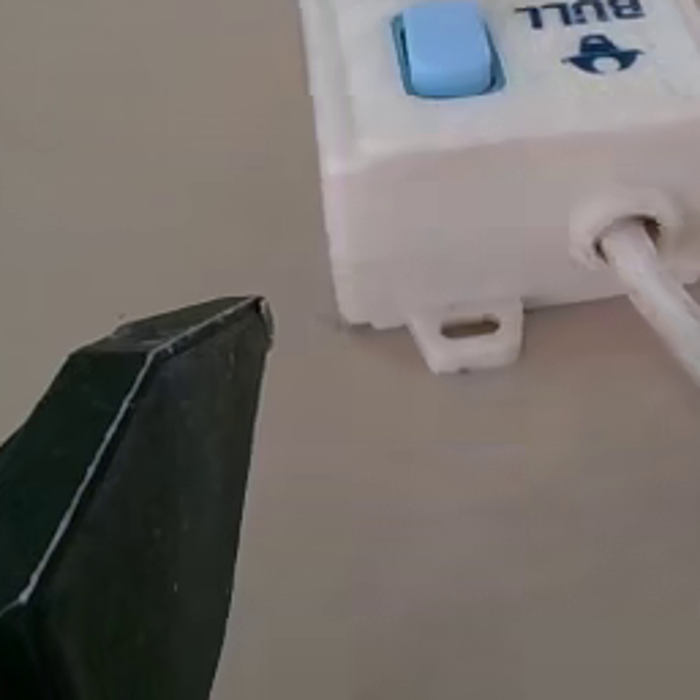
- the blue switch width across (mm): 13
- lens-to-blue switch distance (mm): 146
